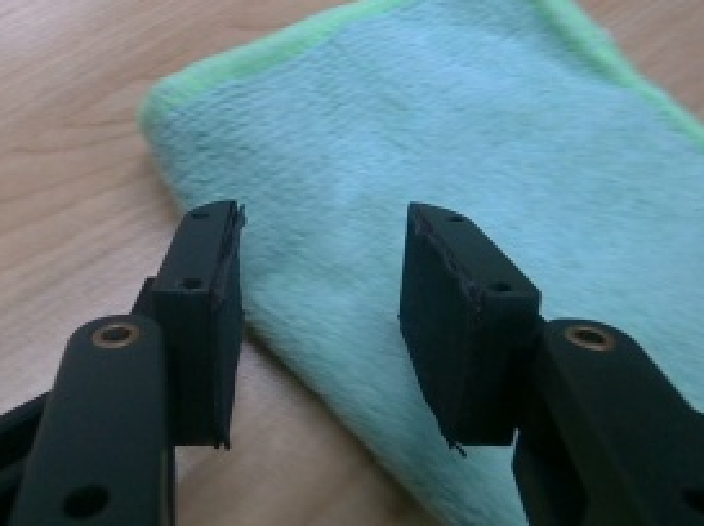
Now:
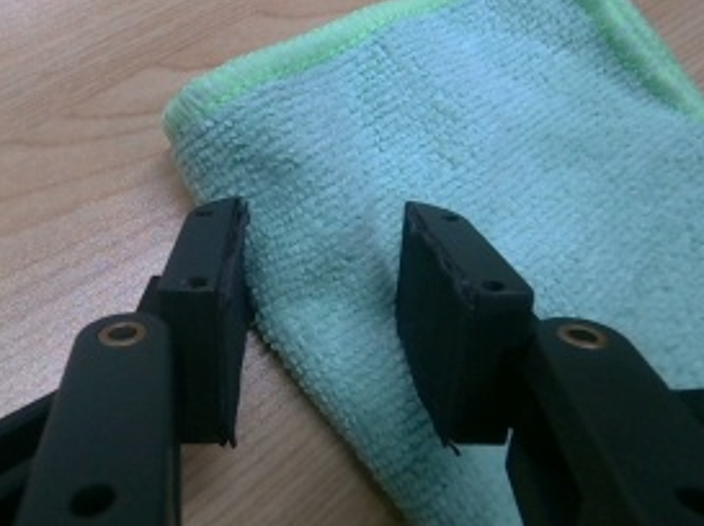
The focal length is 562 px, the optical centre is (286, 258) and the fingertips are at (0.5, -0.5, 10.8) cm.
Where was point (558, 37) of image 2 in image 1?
[504, 26]
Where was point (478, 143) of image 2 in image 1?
[425, 128]
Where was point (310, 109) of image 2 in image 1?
[266, 104]
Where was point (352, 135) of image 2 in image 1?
[309, 124]
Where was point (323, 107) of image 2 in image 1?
[280, 100]
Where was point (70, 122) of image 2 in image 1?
[67, 131]
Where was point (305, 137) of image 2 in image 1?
[260, 128]
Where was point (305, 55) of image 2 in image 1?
[264, 56]
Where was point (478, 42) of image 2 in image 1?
[429, 35]
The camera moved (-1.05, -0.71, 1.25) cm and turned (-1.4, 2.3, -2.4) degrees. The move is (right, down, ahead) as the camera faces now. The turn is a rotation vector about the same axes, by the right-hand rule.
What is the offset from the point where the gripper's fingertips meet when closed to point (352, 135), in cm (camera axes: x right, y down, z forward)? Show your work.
Match in image 1: (309, 124)
Lens distortion: small
Without the rotation = (309, 124) rotated by (1.4, -2.3, 2.4) degrees = (292, 110)
Shift in x = 292 - 352 = -60 px
Pixels from centre = 292 - 286 = 6 px
Depth = (focal length * move right - pixels from centre * move ahead) / shift = (562 * (-1.05) - 6 * 1.25) / (-60) = (-590.1 - 7.5) / (-60) = -597.6 / (-60) = 10.0 cm
Right of the camera = (x - centre x) * depth / focal length = (352 - 286) * 10.0 / 562 = 1.2 cm
Down from the camera = (y - centre y) * depth / focal length = (135 - 258) * 10.0 / 562 = -2.2 cm
Offset = (right, down, depth) - fingertips = (1.2, -2.2, 10.0) - (0.5, -0.5, 10.8) = (0.7, -1.7, -0.8) cm
Between the fingers? no
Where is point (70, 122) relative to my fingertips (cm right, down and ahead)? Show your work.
Match in image 1: (67, 131)
Lens distortion: small
Without the rotation = (67, 131) rotated by (1.4, -2.3, 2.4) degrees = (45, 104)
Shift in x = 45 - 70 = -25 px
Pixels from centre = 45 - 286 = -241 px
Depth = (focal length * move right - pixels from centre * move ahead) / shift = (562 * (-1.05) - (-241) * 1.25) / (-25) = (-590.1 - (-301.25)) / (-25) = -288.85 / (-25) = 11.6 cm
Right of the camera = (x - centre x) * depth / focal length = (70 - 286) * 11.6 / 562 = -4.5 cm
Down from the camera = (y - centre y) * depth / focal length = (122 - 258) * 11.6 / 562 = -2.8 cm
Offset = (right, down, depth) - fingertips = (-4.5, -2.8, 11.6) - (0.5, -0.5, 10.8) = (-5.0, -2.3, 0.8) cm
Between the fingers? no
